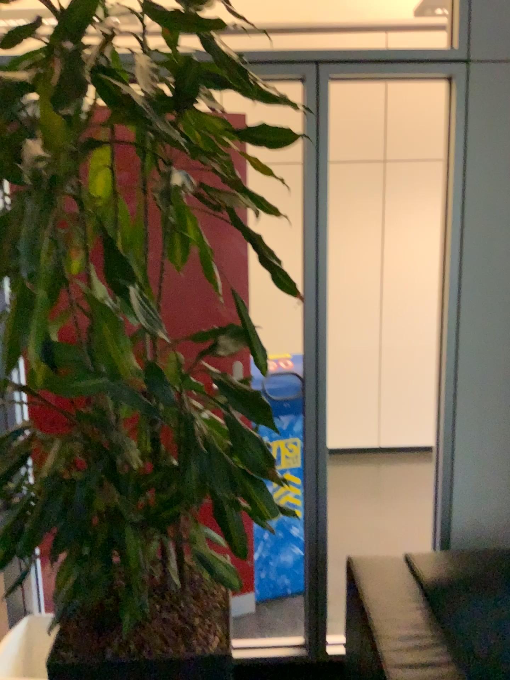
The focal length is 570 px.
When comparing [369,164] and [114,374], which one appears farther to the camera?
[369,164]

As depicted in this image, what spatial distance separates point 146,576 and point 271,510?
0.30m

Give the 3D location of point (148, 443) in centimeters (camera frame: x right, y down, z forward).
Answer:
(-24, 25, 128)

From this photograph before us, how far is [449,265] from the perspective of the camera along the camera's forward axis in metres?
1.91

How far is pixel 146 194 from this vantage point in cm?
136

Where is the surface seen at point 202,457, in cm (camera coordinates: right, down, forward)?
(-9, 23, 103)

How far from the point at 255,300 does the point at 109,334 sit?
2803 mm

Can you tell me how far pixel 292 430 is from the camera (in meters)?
2.57

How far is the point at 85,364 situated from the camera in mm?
1198

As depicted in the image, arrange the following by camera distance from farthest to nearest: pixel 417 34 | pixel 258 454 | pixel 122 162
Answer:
pixel 417 34 > pixel 122 162 > pixel 258 454

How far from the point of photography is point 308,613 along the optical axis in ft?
7.25

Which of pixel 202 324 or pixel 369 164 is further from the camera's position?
pixel 369 164

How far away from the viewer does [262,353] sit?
123 centimetres

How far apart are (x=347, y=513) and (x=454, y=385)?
1780 mm

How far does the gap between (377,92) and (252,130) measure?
323 centimetres

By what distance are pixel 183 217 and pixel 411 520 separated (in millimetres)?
2888

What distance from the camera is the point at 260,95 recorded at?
130cm

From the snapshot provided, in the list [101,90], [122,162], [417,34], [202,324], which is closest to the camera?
[101,90]

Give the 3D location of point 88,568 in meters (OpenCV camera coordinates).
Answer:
(-0.34, 0.49, 1.17)

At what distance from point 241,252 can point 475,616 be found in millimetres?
1439

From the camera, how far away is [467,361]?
6.30 feet

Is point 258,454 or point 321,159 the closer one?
point 258,454

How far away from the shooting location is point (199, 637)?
1.25 m
